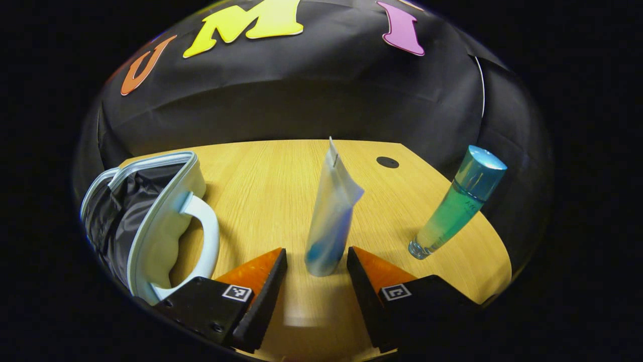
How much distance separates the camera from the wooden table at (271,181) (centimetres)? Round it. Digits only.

25

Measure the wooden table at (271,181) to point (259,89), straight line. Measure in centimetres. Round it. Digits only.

26

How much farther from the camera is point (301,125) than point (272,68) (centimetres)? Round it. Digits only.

12

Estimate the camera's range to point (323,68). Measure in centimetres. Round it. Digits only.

29

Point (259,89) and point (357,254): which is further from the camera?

point (259,89)

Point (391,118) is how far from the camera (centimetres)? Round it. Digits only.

40

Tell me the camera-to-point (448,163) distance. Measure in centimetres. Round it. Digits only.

50

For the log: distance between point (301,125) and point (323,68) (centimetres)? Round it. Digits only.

18

